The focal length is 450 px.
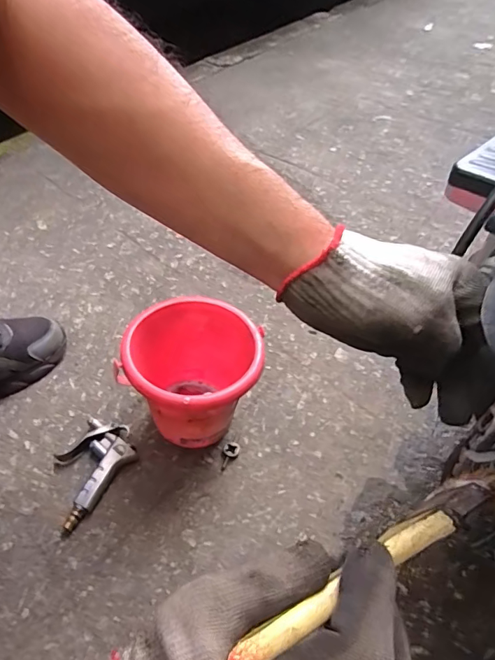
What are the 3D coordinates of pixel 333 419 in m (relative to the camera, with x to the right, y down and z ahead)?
(0.106, 0.117, 0.586)

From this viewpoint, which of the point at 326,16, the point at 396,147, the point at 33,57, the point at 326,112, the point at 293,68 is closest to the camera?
the point at 33,57

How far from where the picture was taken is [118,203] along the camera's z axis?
2.991 ft

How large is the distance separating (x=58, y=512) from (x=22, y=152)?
3.035ft

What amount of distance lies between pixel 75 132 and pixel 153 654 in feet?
0.946

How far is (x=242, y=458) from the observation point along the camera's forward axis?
0.531m

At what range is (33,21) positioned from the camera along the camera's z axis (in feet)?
0.789

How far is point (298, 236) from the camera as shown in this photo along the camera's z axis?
0.910 ft

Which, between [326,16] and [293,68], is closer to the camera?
[293,68]

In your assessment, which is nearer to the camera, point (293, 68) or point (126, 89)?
point (126, 89)

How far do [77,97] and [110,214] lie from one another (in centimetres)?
65.3

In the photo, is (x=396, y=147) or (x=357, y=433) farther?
(x=396, y=147)

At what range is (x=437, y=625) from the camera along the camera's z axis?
431mm

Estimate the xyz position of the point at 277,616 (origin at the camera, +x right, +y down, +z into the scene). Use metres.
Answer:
(0.012, 0.123, 0.187)

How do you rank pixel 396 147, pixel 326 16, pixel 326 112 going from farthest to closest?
pixel 326 16, pixel 326 112, pixel 396 147

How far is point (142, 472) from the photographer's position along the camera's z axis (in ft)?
1.664

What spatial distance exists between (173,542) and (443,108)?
1.344 meters

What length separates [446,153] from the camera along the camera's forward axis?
1142 mm

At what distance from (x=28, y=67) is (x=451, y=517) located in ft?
1.054

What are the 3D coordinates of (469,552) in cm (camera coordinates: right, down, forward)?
(22.6, 23.3, 48.4)

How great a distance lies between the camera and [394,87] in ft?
4.680

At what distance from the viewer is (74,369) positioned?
607mm

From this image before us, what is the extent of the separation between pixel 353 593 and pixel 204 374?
0.422 meters
